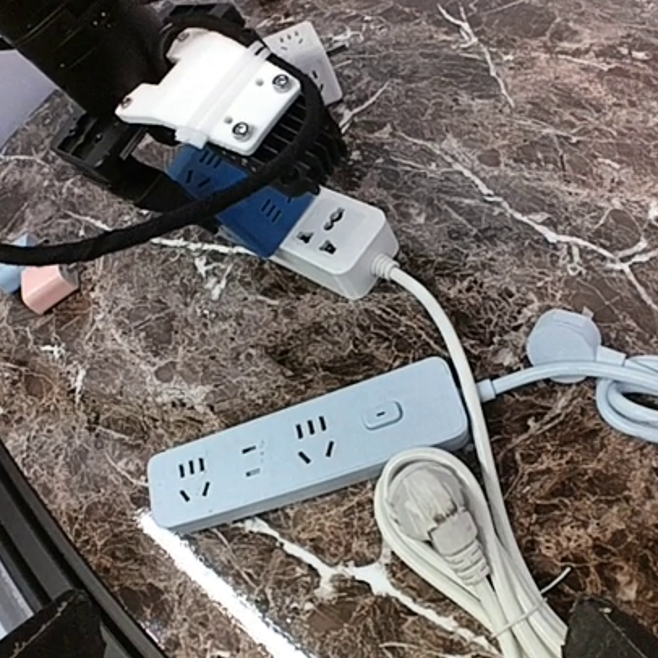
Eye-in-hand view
Question: Discarding the one that sits lower in the picture, which of the blue cube socket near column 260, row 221 or the adapter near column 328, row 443 is kept?
Answer: the blue cube socket

Question: In a top-to-bottom list of what's in the photo, would the adapter be placed ahead of the blue cube socket?
Answer: no

